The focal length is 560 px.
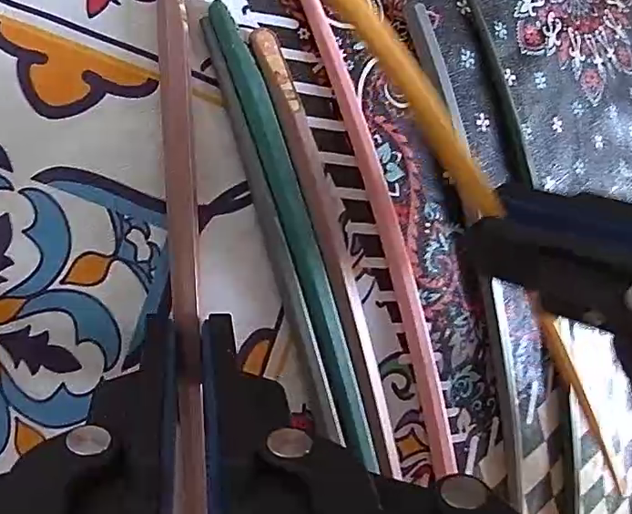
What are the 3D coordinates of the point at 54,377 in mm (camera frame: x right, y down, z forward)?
(-58, 29, 116)

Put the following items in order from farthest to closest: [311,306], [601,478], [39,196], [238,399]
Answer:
[601,478]
[311,306]
[39,196]
[238,399]

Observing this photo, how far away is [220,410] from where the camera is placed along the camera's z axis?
0.090 m

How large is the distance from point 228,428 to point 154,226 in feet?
0.192

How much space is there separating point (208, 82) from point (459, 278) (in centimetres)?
9.1

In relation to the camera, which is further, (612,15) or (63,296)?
(612,15)

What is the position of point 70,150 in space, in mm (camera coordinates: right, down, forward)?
(-56, -24, 117)

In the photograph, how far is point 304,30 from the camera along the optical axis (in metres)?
0.143

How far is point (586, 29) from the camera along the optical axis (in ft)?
0.659

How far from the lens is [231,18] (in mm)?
132

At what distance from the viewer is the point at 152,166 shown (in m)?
0.126

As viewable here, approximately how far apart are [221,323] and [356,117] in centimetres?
6.6

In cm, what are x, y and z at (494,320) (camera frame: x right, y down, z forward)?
(5.6, 2.0, 16.8)

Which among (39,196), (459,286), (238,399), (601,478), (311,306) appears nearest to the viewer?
(238,399)

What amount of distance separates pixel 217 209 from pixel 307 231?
0.024 meters

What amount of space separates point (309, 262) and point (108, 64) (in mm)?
69

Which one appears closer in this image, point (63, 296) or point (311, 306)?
point (63, 296)

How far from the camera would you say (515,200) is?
0.136 meters

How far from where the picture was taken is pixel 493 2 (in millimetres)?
175

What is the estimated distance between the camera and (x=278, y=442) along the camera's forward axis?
82 mm

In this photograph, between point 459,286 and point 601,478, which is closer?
point 459,286

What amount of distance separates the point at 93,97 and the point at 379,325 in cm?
9.5

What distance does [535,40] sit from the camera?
0.184m
